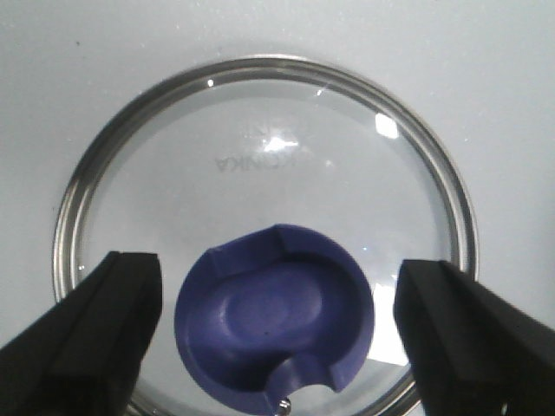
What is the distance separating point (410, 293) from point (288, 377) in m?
0.056

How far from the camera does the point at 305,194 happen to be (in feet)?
0.594

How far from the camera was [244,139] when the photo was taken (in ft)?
0.582

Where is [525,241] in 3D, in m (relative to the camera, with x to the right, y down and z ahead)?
(0.108, 0.023, 0.188)

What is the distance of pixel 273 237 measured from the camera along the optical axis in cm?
12.4

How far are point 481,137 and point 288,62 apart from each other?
0.288 ft

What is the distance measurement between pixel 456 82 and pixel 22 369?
0.175 meters

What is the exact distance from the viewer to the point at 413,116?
0.178 meters

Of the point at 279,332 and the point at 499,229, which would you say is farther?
the point at 499,229

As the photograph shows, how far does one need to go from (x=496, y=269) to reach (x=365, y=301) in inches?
3.67

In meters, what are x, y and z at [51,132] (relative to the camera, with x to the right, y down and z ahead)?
(-0.092, -0.023, 0.174)

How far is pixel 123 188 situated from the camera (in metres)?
0.177

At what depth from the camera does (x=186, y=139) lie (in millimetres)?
176

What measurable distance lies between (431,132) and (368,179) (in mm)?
32

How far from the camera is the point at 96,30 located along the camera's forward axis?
0.556 ft

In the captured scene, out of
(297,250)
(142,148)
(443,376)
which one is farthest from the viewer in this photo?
(142,148)

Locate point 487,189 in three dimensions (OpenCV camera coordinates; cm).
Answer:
(9.0, 0.0, 18.5)

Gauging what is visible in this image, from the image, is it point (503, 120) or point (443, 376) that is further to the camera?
point (503, 120)

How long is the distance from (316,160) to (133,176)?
7.7 cm

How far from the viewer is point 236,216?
0.594ft

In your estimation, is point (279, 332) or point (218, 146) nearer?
point (279, 332)

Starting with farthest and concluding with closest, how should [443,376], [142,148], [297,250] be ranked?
[142,148], [297,250], [443,376]

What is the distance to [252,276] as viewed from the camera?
13.0 centimetres
